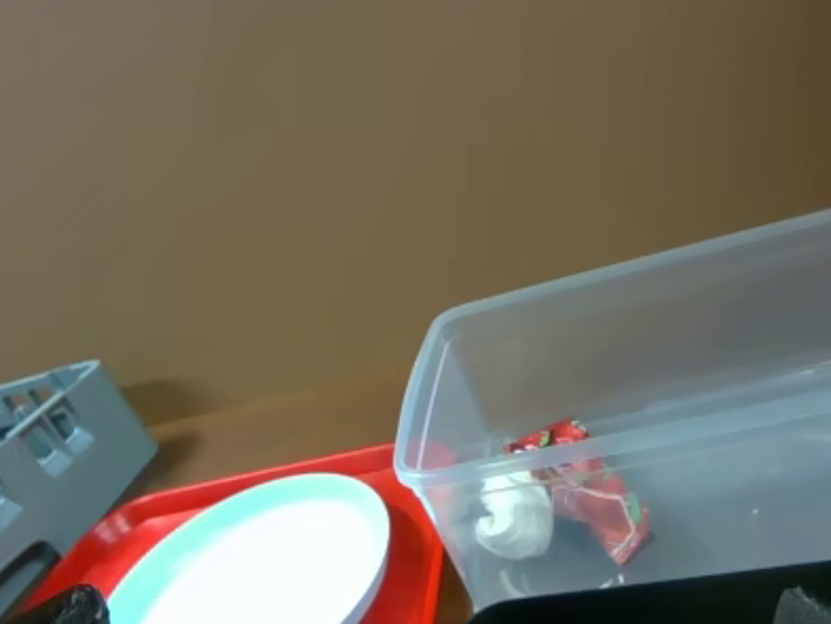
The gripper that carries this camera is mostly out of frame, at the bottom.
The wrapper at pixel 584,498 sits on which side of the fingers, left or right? right
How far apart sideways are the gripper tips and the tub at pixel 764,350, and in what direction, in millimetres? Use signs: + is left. -198
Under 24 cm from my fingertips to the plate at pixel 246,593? Nope
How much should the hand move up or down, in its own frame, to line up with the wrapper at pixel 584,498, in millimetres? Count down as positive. 94
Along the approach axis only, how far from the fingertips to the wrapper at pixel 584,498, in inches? 6.4
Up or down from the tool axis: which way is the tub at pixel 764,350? down
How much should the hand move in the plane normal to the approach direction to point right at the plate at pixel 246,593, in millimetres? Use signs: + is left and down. (118, 224)
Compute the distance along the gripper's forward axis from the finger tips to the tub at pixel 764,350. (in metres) 0.317
